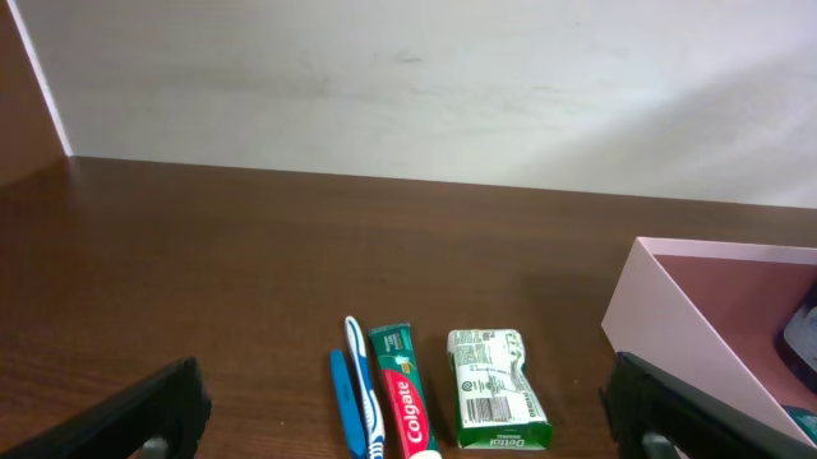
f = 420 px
1. Coming at the toothbrush seen at x=367, y=395 from the side opposite the green-and-white packet seen at x=492, y=390: is that the right or left in the camera image?
left
2. Trimming a strip off just one side edge, which side, left or right, would you crop to cut out the green-and-white packet seen at x=492, y=390 but keep the toothbrush seen at x=367, y=395?
right
